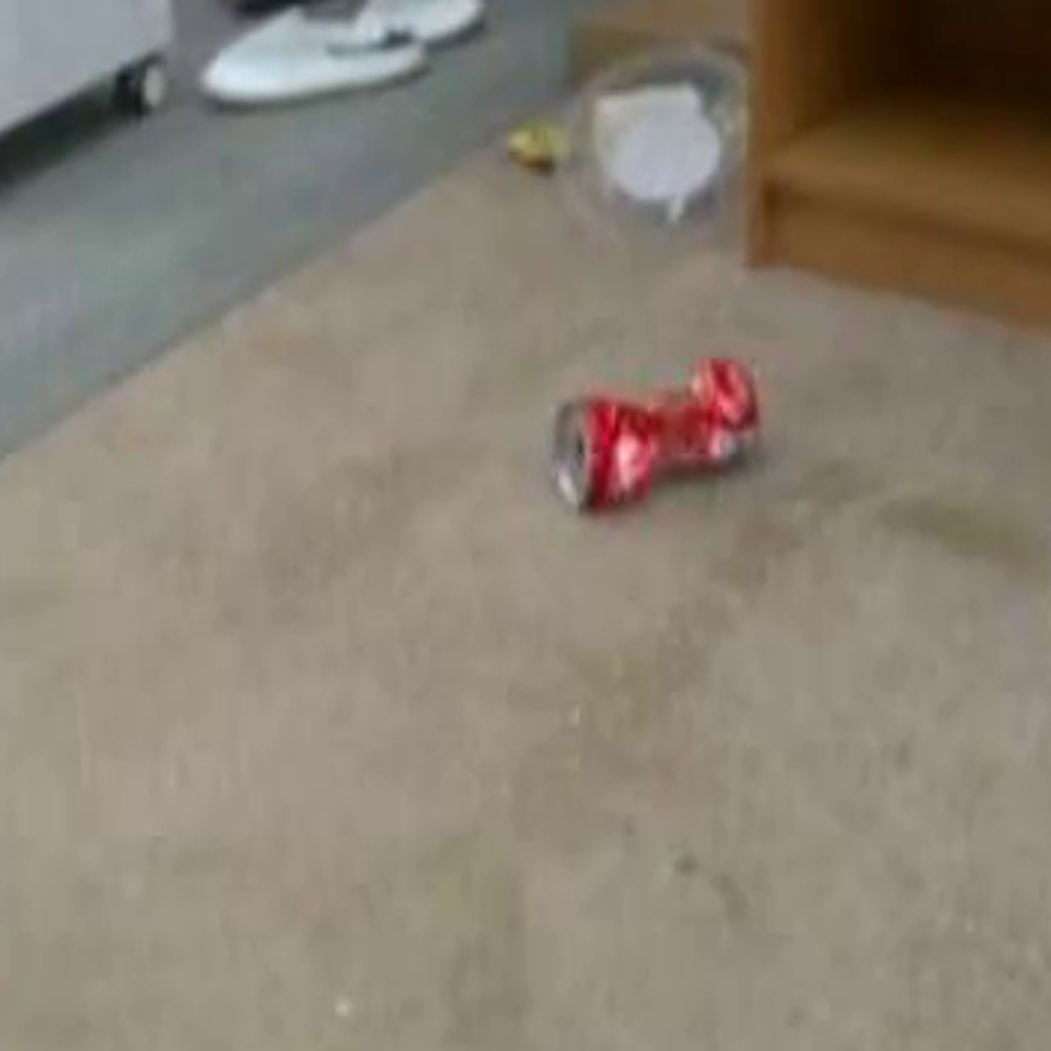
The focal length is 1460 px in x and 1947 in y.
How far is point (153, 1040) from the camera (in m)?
0.693
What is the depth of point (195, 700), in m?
0.883
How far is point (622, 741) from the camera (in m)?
0.803
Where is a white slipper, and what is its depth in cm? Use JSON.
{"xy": [291, 61], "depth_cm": 170.5}
